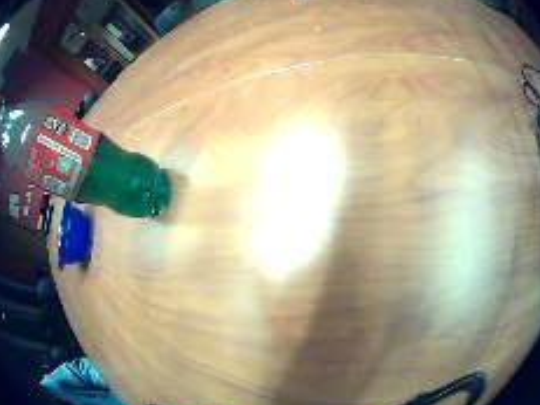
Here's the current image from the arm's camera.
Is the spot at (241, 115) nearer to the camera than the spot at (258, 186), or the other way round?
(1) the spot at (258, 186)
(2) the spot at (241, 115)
1

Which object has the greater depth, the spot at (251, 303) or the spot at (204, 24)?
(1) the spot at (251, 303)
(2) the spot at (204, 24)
2

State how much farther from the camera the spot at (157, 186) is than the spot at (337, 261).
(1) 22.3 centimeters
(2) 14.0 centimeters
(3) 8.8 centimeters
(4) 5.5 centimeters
4

